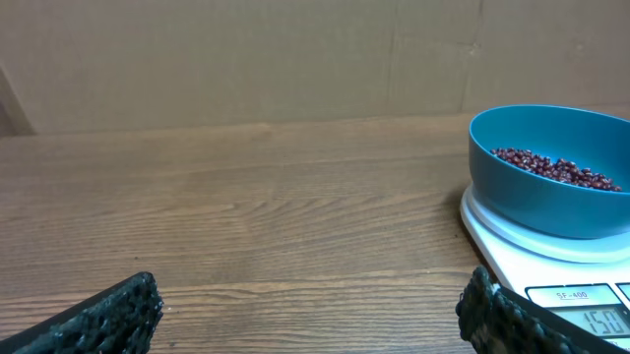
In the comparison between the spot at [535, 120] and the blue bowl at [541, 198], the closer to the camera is the blue bowl at [541, 198].
